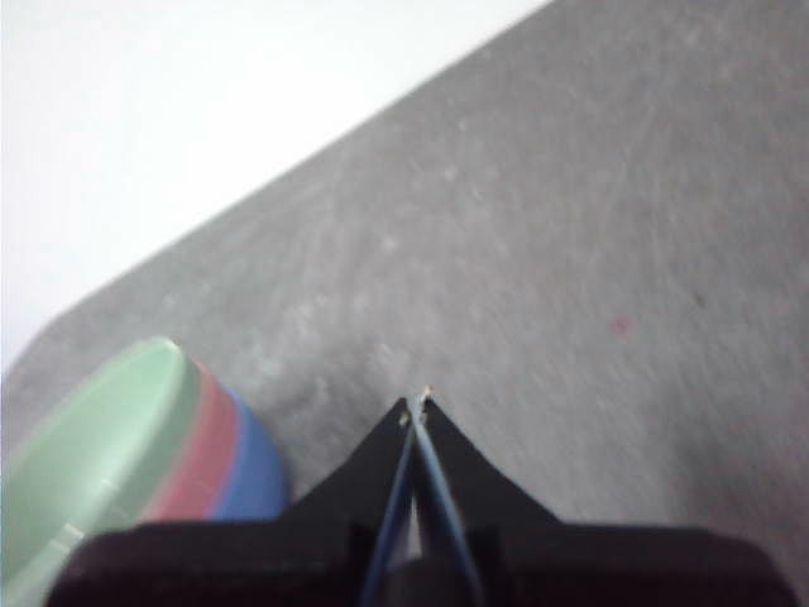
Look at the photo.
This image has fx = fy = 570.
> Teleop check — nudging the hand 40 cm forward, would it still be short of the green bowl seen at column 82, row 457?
no
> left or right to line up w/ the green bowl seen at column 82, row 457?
Left!
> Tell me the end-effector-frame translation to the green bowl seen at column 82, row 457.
Left by 19.8 cm; down by 13.9 cm; forward by 17.1 cm
